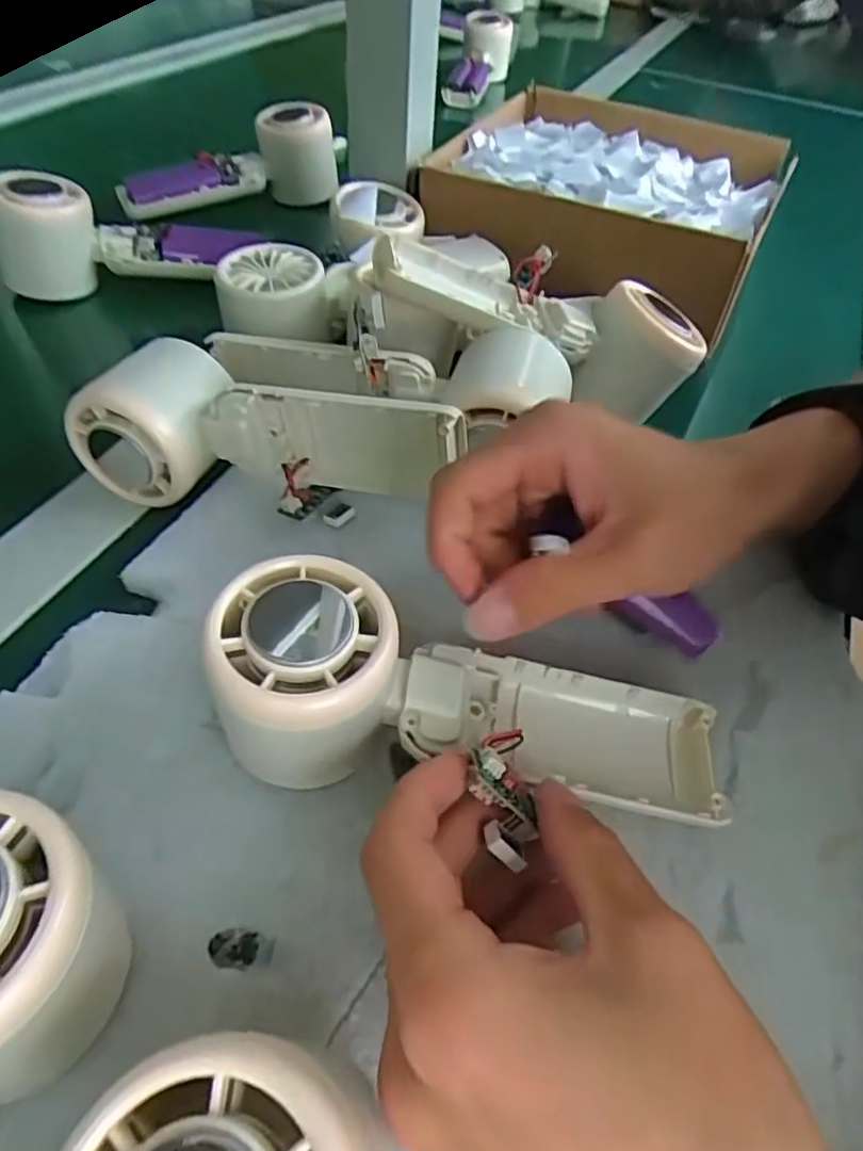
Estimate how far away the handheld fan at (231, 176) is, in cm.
52.0
